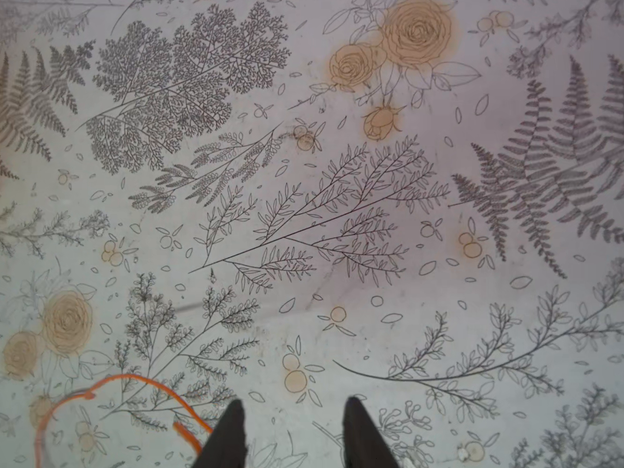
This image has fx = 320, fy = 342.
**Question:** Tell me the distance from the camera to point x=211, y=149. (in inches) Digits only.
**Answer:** 8.0

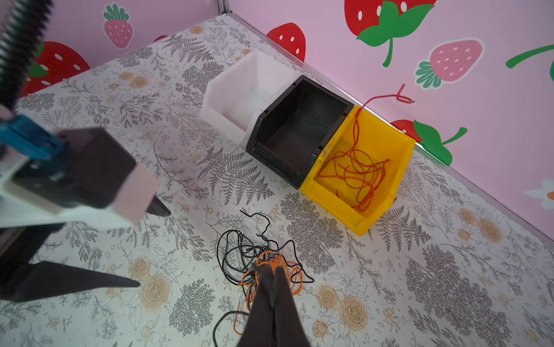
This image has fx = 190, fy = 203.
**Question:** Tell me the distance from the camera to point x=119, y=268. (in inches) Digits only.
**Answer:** 11.3

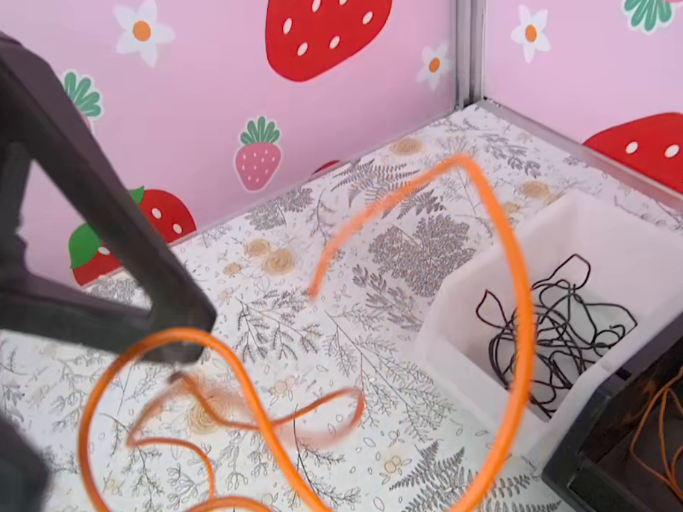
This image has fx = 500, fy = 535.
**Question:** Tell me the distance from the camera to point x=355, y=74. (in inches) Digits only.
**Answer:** 27.1

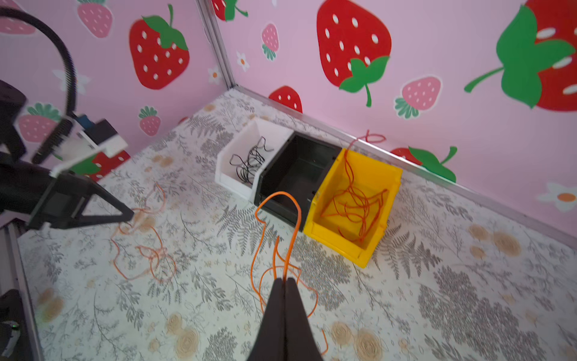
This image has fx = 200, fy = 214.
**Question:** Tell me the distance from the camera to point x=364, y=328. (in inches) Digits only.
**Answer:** 12.4

